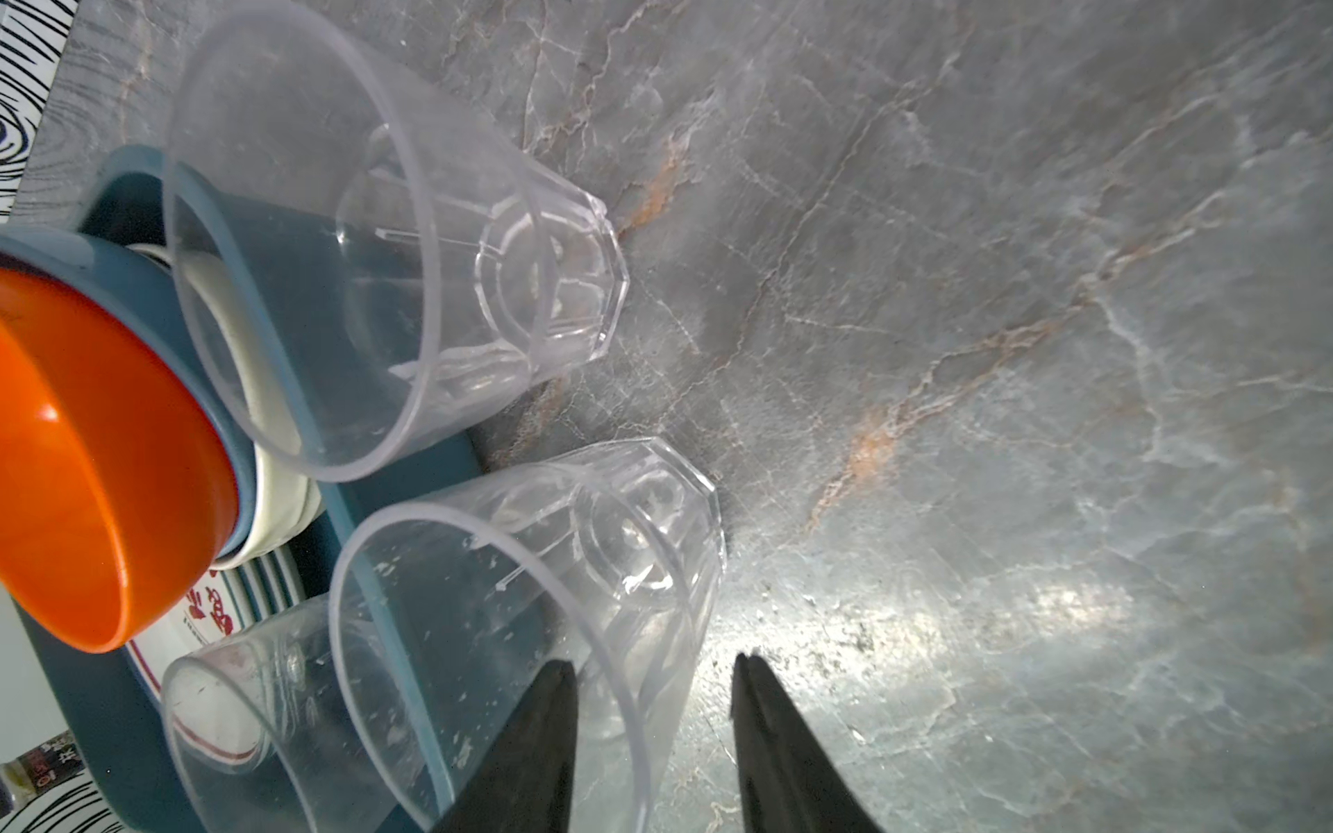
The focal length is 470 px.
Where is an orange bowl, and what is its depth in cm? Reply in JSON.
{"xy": [118, 484], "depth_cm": 11.9}
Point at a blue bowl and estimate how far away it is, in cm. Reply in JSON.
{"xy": [113, 275], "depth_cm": 13.4}
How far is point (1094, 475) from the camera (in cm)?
11.8
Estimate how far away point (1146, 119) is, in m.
0.103
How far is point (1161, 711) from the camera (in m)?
0.122
